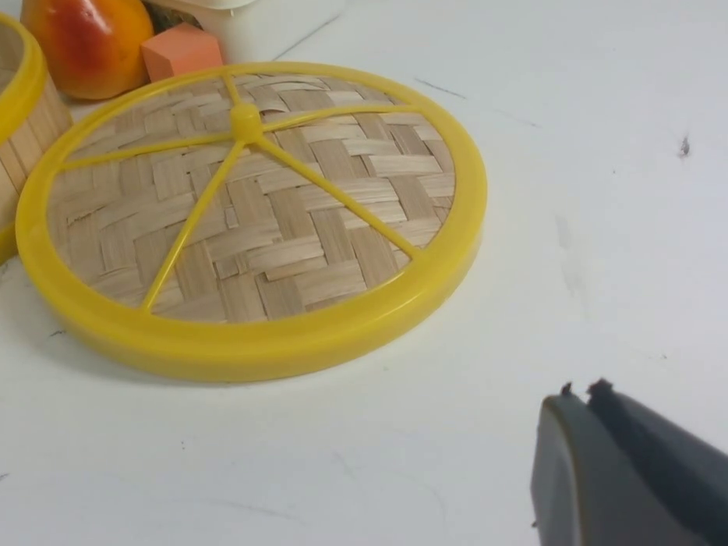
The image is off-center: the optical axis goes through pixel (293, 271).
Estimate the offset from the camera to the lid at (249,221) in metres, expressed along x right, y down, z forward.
(-0.019, -0.021, 0.298)
